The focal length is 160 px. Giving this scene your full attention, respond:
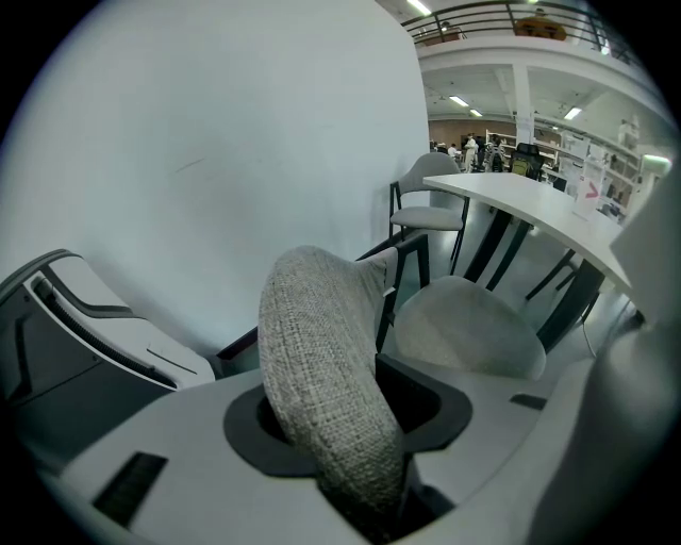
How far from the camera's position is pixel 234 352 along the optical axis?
867 mm

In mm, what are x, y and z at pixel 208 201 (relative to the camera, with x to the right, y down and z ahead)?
(-578, -307, 520)

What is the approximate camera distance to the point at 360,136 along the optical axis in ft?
2.673

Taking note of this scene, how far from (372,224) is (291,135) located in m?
0.815

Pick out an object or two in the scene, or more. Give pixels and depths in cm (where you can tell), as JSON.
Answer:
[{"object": "seat", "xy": [469, 331]}, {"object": "white wall", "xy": [213, 160], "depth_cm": 46.1}]

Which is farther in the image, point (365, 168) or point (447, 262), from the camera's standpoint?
point (447, 262)

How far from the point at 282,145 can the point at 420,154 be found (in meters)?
1.317

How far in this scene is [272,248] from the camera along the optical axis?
2.643 ft

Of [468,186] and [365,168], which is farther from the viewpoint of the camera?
[365,168]

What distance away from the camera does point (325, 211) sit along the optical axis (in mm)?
907

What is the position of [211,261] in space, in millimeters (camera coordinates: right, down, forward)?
(-626, -60, 622)

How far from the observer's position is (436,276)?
113.7cm

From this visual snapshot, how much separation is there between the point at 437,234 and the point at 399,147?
92.8 cm

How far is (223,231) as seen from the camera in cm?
61.4

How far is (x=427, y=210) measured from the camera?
3.084ft

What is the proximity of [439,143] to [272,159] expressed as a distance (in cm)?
730.4

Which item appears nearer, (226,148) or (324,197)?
(226,148)

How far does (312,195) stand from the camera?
32.11 inches
